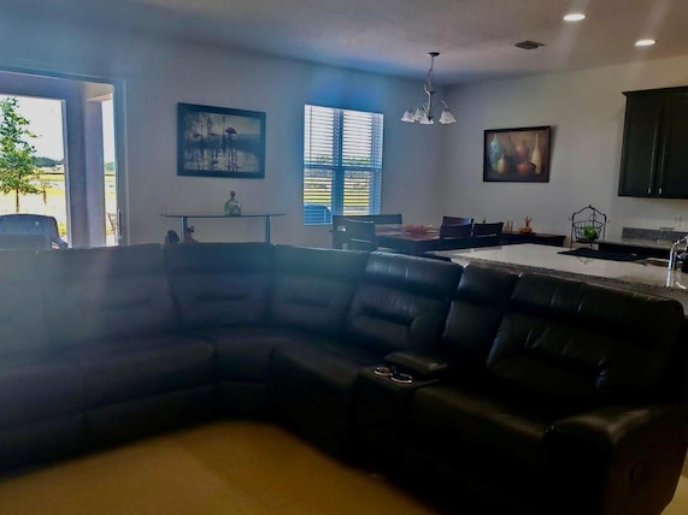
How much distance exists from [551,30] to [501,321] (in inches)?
122

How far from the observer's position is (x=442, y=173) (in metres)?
7.92

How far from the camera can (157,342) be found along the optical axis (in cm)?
314

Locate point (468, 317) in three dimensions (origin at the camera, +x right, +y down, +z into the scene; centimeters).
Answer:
(63, 30, 281)

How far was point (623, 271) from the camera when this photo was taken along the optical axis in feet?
11.2

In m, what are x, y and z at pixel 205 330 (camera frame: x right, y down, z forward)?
(-0.85, 0.45, 3.46)

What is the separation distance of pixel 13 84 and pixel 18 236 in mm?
2544

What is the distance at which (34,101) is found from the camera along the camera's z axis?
612 cm

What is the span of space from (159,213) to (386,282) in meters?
3.13

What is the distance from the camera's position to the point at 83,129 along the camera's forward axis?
640 cm

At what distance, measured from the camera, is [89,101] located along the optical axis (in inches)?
252

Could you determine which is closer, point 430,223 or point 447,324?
point 447,324

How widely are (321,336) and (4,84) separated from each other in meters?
4.83

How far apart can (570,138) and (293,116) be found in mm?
3205

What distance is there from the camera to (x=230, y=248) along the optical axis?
3.75 meters

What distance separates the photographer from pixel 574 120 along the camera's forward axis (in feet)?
21.0

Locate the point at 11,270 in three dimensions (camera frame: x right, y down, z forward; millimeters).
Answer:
(-1739, 67, 2956)

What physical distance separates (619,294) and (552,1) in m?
2.49

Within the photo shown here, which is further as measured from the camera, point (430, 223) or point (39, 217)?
point (430, 223)

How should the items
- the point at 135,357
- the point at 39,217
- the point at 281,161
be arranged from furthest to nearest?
the point at 281,161 → the point at 39,217 → the point at 135,357

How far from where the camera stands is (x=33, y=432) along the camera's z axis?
255 cm

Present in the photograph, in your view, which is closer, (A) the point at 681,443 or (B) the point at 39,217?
(A) the point at 681,443

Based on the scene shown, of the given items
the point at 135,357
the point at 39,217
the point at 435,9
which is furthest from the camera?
the point at 39,217
